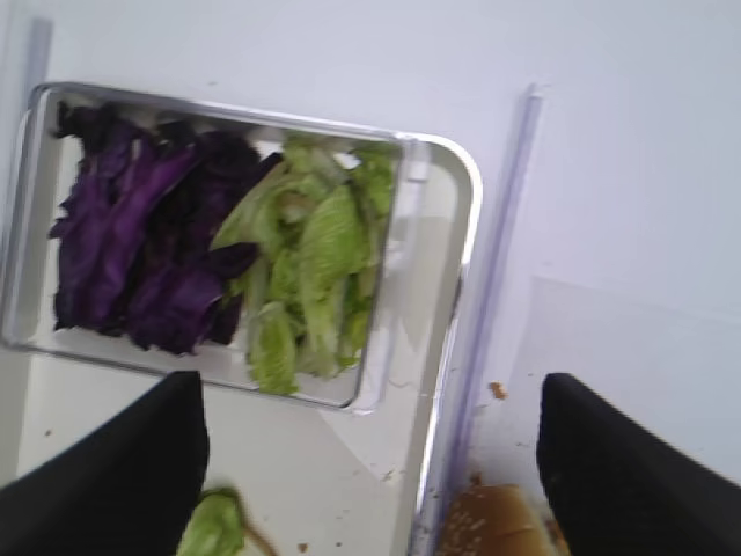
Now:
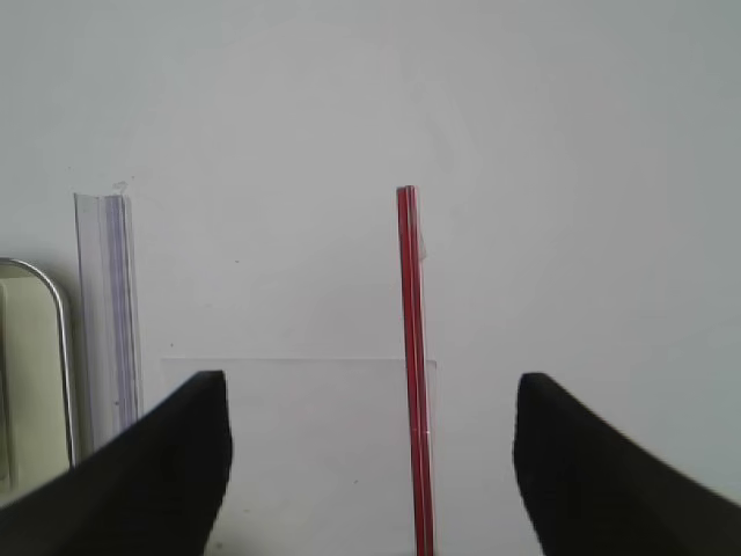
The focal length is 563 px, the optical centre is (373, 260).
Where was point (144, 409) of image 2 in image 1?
[504, 321]
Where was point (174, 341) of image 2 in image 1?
[551, 261]
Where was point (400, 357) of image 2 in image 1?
out of view
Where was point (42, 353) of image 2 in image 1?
[420, 243]
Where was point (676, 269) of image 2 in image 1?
out of view
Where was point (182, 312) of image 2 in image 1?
[566, 233]
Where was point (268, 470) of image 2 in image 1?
hidden
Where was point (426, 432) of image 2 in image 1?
out of view
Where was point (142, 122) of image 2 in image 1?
[577, 30]
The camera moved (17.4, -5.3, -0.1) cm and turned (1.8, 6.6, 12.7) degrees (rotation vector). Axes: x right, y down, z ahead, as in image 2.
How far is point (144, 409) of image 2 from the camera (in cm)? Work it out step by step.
Match in image 1: (504, 321)
Lens distortion: small
Without the rotation = (504, 321) rotated by (-1.8, -6.6, -12.7) degrees = (450, 315)
Parallax in x = 450 − 144 = 306 px
Pixels from centre = 450 − 373 = 77 px
Depth = (focal length × move right − pixels from centre × move ahead) ÷ parallax = (563 × 17.4 − 77 × (-0.1)) ÷ 306 = (9796.2 − (-7.7)) ÷ 306 = 9803.9 ÷ 306 = 32.0 cm
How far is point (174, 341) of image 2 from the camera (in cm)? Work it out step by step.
Match in image 1: (551, 261)
Lens distortion: small
Without the rotation = (551, 261) rotated by (-1.8, -6.6, -12.7) degrees = (480, 247)
Parallax in x = 480 − 174 = 306 px
Pixels from centre = 480 − 373 = 107 px
Depth = (focal length × move right − pixels from centre × move ahead) ÷ parallax = (563 × 17.4 − 107 × (-0.1)) ÷ 306 = (9796.2 − (-10.7)) ÷ 306 = 9806.9 ÷ 306 = 32.0 cm
